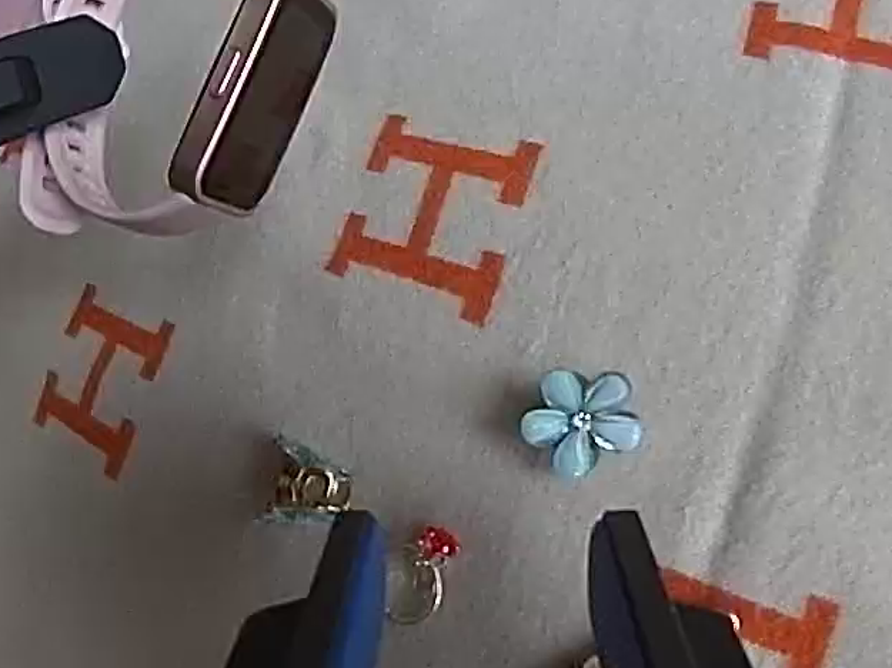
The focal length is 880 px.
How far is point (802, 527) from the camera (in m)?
0.147
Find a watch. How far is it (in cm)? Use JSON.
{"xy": [263, 74], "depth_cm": 14.0}
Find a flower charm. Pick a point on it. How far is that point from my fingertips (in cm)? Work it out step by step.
Where the fingertips would meet: at (491, 548), depth ≈ 12.9 cm
Flower charm: at (580, 417), depth ≈ 15.7 cm
Forward = object depth - fingertip depth = 15.7 - 12.9 = 2.8 cm
Right of the fingertips ≈ 1.6 cm
Down from the fingertips ≈ -1.7 cm
Distance = √(forward² + right² + down²) = √(2.8² + 1.6² + (-1.7)²) = 3.6 cm
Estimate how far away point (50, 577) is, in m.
0.213
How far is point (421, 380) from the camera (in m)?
0.188
